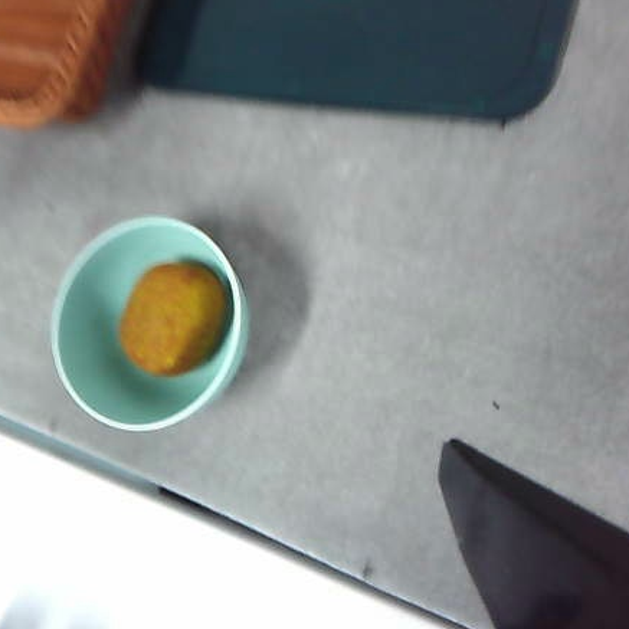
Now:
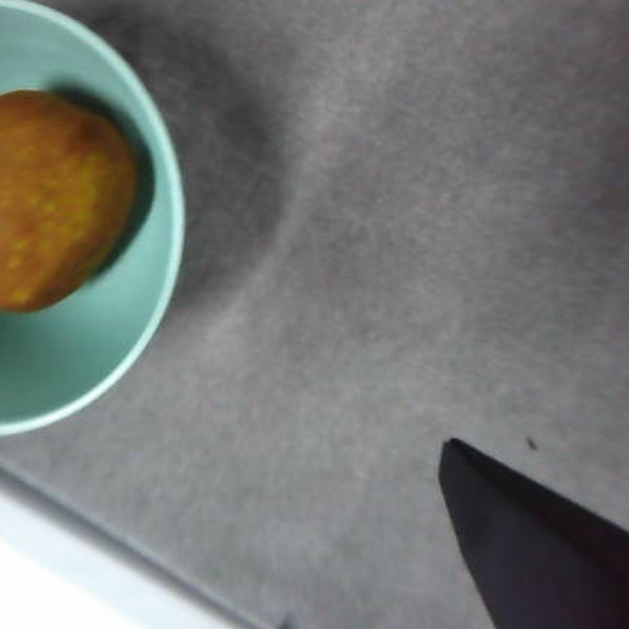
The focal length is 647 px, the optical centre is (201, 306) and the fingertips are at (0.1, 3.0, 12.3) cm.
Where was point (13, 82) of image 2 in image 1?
[159, 262]
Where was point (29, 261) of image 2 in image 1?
[171, 339]
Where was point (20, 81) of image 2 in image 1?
[163, 261]
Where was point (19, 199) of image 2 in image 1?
[163, 309]
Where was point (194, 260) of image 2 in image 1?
[266, 336]
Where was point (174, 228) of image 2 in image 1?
[245, 317]
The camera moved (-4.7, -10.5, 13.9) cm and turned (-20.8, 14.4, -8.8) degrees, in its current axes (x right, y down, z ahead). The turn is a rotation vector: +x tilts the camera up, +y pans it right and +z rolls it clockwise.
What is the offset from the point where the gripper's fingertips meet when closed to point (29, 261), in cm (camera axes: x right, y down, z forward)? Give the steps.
Same point in image 1: (171, 339)
Lens distortion: small
Without the rotation = (171, 339) rotated by (20.8, -14.4, 8.8) degrees = (9, 73)
Disparity in y = 73 - 261 = -188 px
Pixels from centre = 73 - 306 = -233 px
Depth = (focal length * move down - pixels from centre * move ahead) / disparity = (647 * (-10.5) - (-233) * 13.9) / (-188) = (-6793.5 - (-3238.7)) / (-188) = -3554.8 / (-188) = 18.9 cm
Right of the camera = (x - centre x) * depth / focal length = (29 - 201) * 18.9 / 647 = -5.0 cm
Down from the camera = (y - centre y) * depth / focal length = (261 - 306) * 18.9 / 647 = -1.3 cm
Offset = (right, down, depth) - fingertips = (-5.0, -1.3, 18.9) - (0.1, 3.0, 12.3) = (-5.1, -4.3, 6.6) cm
Between the fingers? no
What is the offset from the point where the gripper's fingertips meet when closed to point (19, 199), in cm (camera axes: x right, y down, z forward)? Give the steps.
Same point in image 1: (163, 309)
Lens distortion: small
Without the rotation = (163, 309) rotated by (20.8, -14.4, 8.8) degrees = (3, 37)
Disparity in y = 37 - 199 = -162 px
Pixels from centre = 37 - 306 = -269 px
Depth = (focal length * move down - pixels from centre * move ahead) / disparity = (647 * (-10.5) - (-269) * 13.9) / (-162) = (-6793.5 - (-3739.1)) / (-162) = -3054.4 / (-162) = 18.9 cm
Right of the camera = (x - centre x) * depth / focal length = (19 - 201) * 18.9 / 647 = -5.3 cm
Down from the camera = (y - centre y) * depth / focal length = (199 - 306) * 18.9 / 647 = -3.1 cm
Offset = (right, down, depth) - fingertips = (-5.3, -3.1, 18.9) - (0.1, 3.0, 12.3) = (-5.4, -6.1, 6.6) cm
Between the fingers? no
